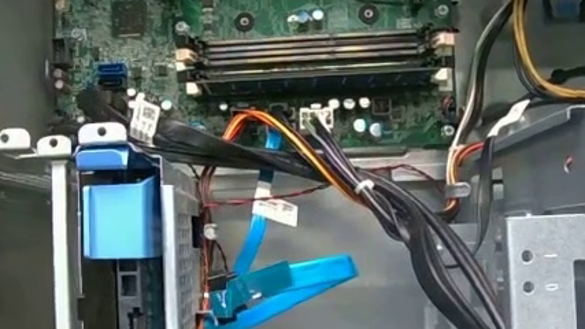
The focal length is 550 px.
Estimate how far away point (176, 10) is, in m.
0.334
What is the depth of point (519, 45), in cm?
29.4
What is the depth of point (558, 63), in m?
0.326
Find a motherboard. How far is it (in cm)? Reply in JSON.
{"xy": [213, 3], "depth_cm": 33.2}
